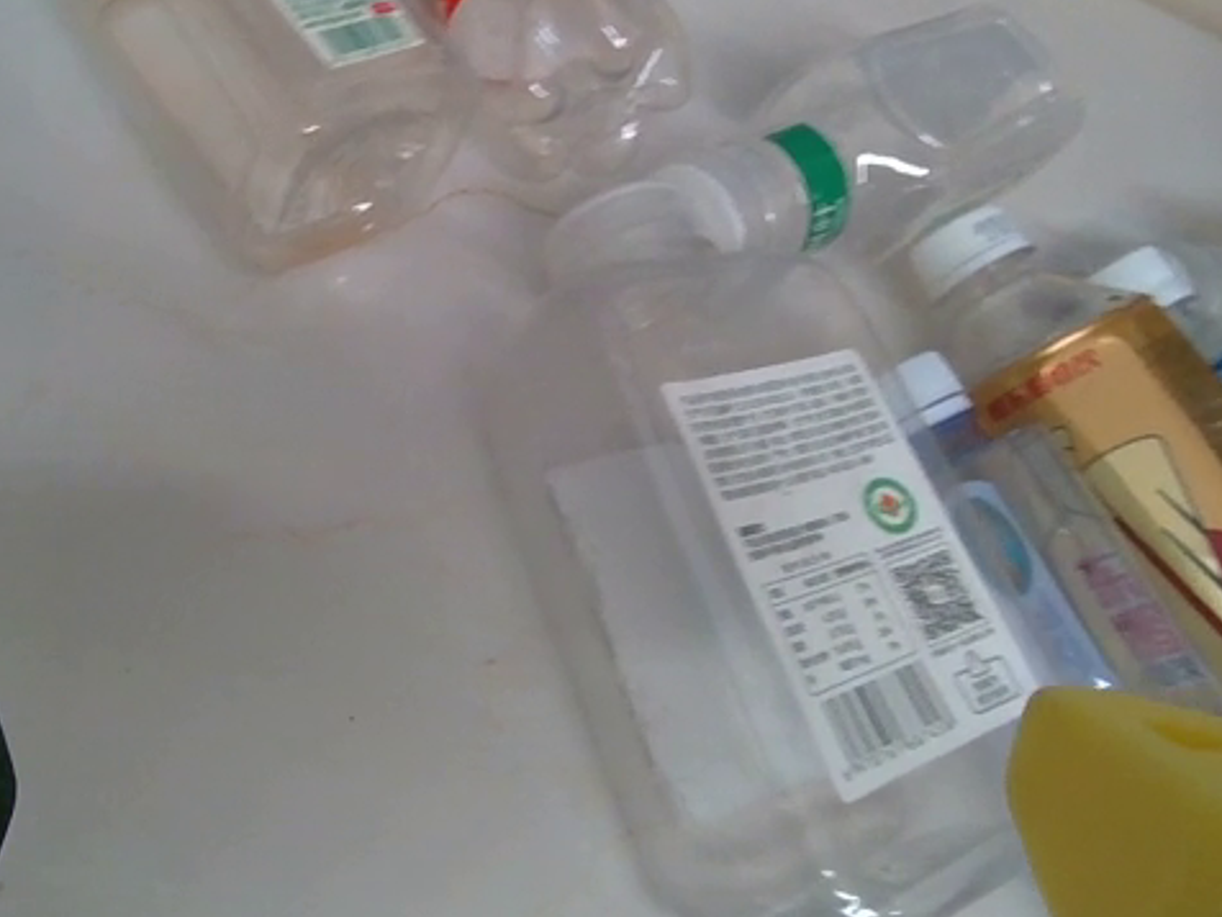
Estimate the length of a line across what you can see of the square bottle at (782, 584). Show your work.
Real size ~ 8.9 cm
Endpoints: (567, 668), (953, 518)
Size in pixels = sqrt((953 - 567)**2 + (668 - 518)**2) = 414 px
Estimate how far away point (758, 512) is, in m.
0.201
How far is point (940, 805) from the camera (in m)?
0.184
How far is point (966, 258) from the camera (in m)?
0.294
